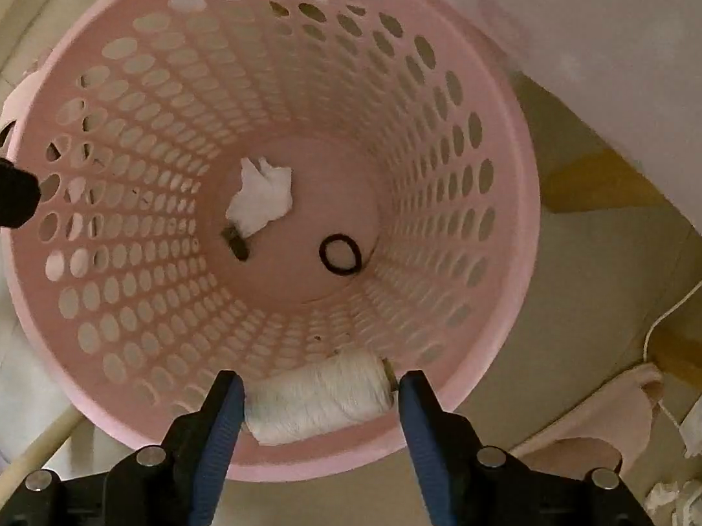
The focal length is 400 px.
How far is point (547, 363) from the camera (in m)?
0.356
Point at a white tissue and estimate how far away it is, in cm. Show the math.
Position in the image: (263, 199)
Edge pixels: (250, 235), (271, 166)
Apparent span = sqrt((271 - 250)^2 + (235 - 166)^2) = 72 px
Physical span ≈ 6.4 cm
Distance = focal length * physical span / apparent span = 400 * 6.4 / 72 = 35.6 cm
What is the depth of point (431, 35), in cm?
14.3
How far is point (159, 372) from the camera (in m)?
0.200
